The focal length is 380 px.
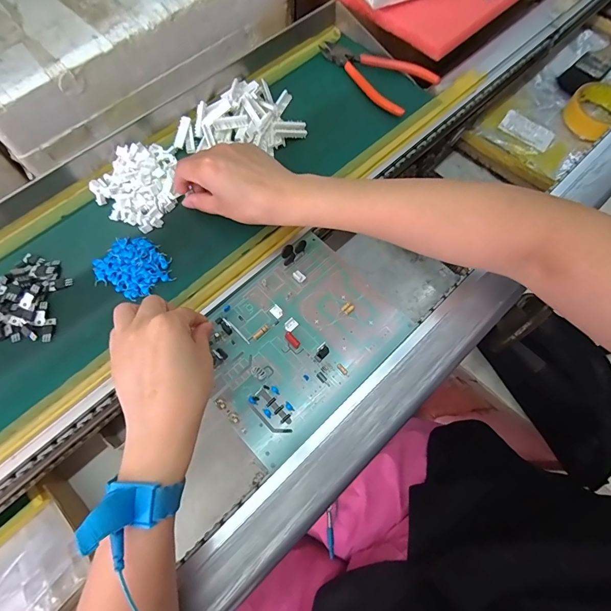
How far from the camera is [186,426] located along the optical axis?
0.249 meters

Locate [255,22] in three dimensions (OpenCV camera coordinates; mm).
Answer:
(-67, -378, 501)

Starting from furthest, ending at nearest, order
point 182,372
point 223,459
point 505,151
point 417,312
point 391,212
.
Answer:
point 505,151 > point 417,312 > point 223,459 > point 391,212 > point 182,372

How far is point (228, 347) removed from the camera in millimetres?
349

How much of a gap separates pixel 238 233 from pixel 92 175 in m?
0.172

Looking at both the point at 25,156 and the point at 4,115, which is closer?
the point at 4,115

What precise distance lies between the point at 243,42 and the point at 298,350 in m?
0.437

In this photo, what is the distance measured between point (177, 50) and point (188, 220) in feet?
0.768

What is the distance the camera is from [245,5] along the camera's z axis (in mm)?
473

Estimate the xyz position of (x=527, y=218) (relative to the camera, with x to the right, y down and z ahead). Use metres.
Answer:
(0.167, -0.065, 0.282)

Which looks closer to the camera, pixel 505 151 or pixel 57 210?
pixel 57 210

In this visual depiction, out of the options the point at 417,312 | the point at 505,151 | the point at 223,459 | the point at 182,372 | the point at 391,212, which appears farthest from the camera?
the point at 505,151

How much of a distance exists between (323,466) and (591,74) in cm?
68.6

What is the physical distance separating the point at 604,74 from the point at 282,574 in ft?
2.724

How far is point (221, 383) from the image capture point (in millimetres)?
337

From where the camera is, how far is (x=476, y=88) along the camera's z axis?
0.455 meters

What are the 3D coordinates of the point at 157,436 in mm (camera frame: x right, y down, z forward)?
(-95, 83, 239)

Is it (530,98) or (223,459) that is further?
(530,98)

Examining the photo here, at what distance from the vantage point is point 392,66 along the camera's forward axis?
457mm

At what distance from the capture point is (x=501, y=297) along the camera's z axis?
14.19 inches

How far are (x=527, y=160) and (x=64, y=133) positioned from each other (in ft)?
1.968

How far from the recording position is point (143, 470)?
23.2cm

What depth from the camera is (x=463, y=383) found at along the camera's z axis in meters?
0.612
